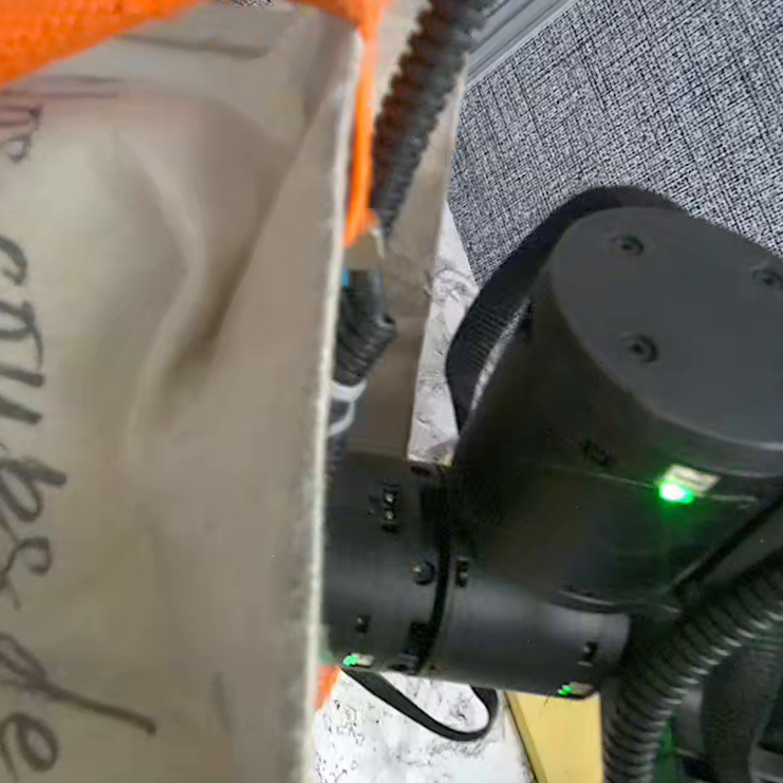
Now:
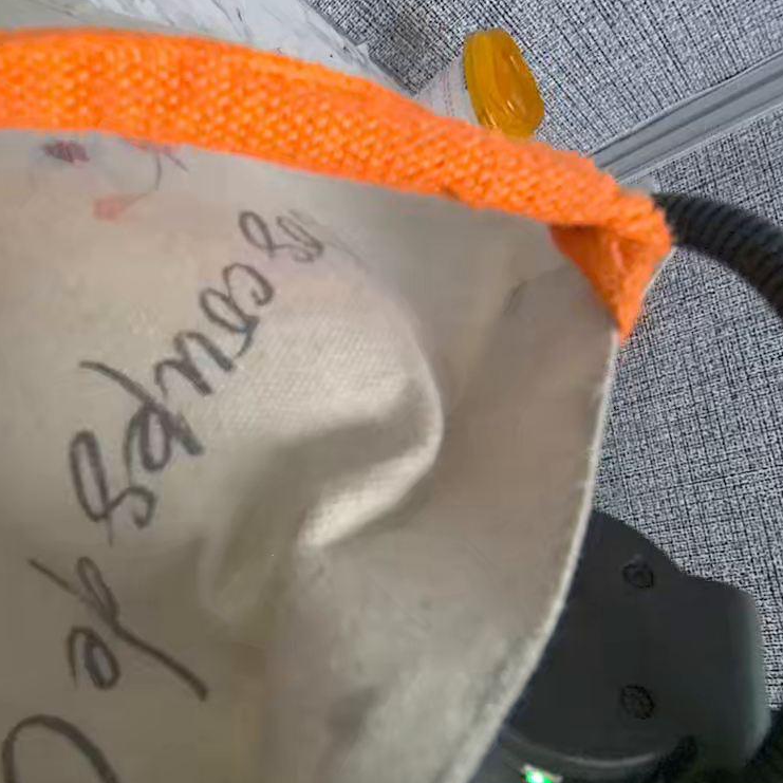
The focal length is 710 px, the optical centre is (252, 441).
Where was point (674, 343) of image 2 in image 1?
hidden
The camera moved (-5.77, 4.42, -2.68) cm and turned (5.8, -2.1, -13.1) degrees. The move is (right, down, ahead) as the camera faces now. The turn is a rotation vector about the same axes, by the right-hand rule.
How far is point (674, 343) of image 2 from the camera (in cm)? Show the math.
Same point in image 1: hidden, so can't triangulate
Estimated depth ≈ 78.6 cm
